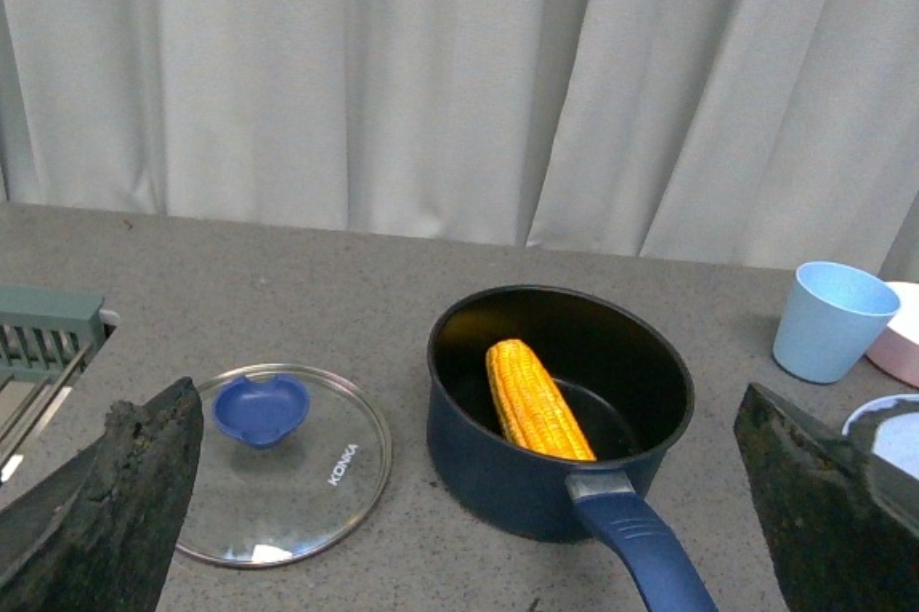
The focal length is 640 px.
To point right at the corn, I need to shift 0.074 m to the right and 0.206 m down.
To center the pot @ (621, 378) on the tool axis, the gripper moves 0.153 m to the right and 0.235 m down.
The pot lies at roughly 0.482 m from the camera.
